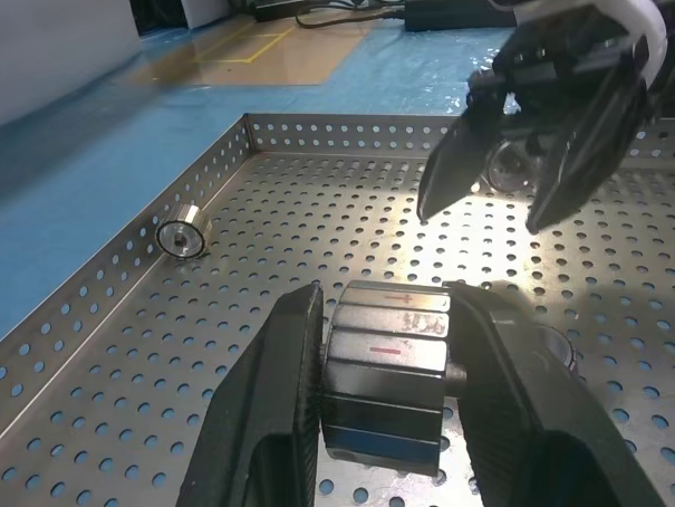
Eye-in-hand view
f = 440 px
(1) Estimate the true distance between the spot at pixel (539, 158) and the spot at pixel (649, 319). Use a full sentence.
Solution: As the crow flies, the spot at pixel (539, 158) to the spot at pixel (649, 319) is 10.4 centimeters.
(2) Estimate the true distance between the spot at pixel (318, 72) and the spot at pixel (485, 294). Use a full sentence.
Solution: As the crow flies, the spot at pixel (318, 72) to the spot at pixel (485, 294) is 61.2 centimeters.
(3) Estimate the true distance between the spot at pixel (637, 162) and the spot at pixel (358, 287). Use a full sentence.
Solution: As the crow flies, the spot at pixel (637, 162) to the spot at pixel (358, 287) is 34.6 centimeters.
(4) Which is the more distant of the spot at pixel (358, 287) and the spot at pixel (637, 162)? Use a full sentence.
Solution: Comparing the spot at pixel (637, 162) and the spot at pixel (358, 287), the more distant object is the spot at pixel (637, 162).
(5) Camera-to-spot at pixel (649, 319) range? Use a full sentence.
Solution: The spot at pixel (649, 319) lies at roughly 22.7 centimeters from the camera.
